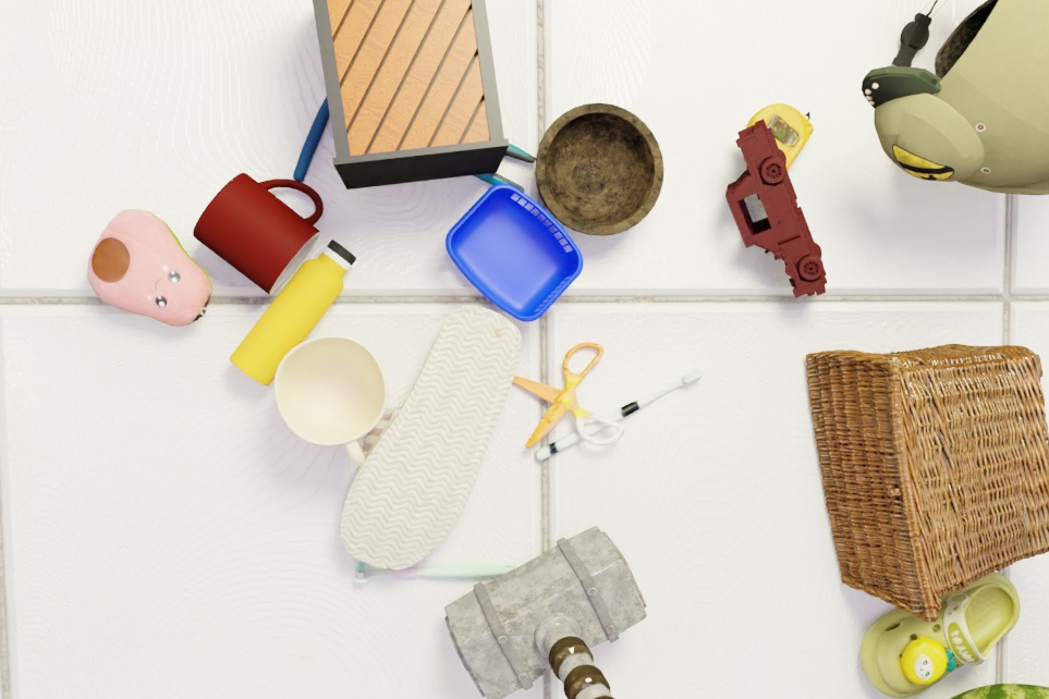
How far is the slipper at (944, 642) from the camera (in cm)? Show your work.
Edges: (864, 672), (1018, 596)
True size across the line of sight ≈ 17.8 cm
Apparent size = √((1018 - 864)² + (672 - 596)²) = 172 px
Focal length ≈ 1000 px
Distance = focal length × true size / apparent size = 1000 × 17.8 / 172 = 103.5 cm
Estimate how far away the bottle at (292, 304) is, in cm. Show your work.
Edges: (344, 248), (246, 375)
True size across the line of sight ≈ 14.7 cm
Apparent size = √((344 - 246)² + (375 - 248)²) = 160 px
Distance = focal length × true size / apparent size = 1000 × 14.7 / 160 = 91.9 cm
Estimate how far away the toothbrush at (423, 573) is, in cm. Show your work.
Edges: (353, 572), (507, 572)
True size across the line of sight ≈ 14.9 cm
Apparent size = 507 - 353 = 154 px
Distance = focal length × true size / apparent size = 1000 × 14.9 / 154 = 96.8 cm
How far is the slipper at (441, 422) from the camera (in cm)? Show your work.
Edges: (509, 319), (366, 565)
True size across the line of sight ≈ 26.8 cm
Apparent size = √((509 - 366)² + (565 - 319)²) = 285 px
Distance = focal length × true size / apparent size = 1000 × 26.8 / 285 = 94.0 cm
